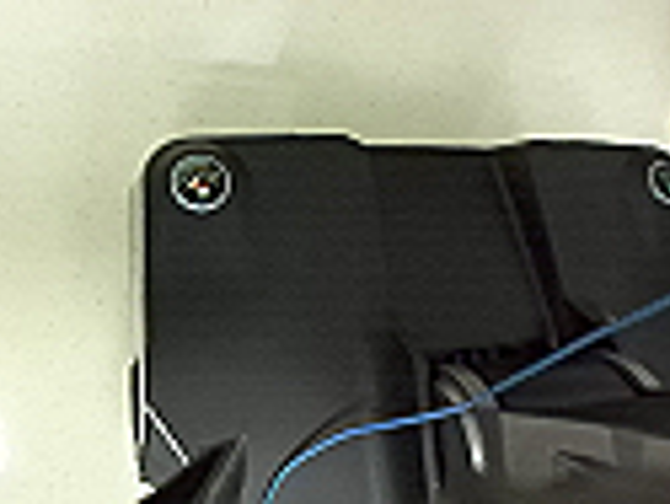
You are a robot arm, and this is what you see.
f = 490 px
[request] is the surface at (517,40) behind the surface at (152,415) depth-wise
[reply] yes
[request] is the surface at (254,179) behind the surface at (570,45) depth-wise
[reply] no
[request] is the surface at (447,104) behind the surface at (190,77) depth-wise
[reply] yes
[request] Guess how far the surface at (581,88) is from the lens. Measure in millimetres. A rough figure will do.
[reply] The surface at (581,88) sits about 984 mm away.
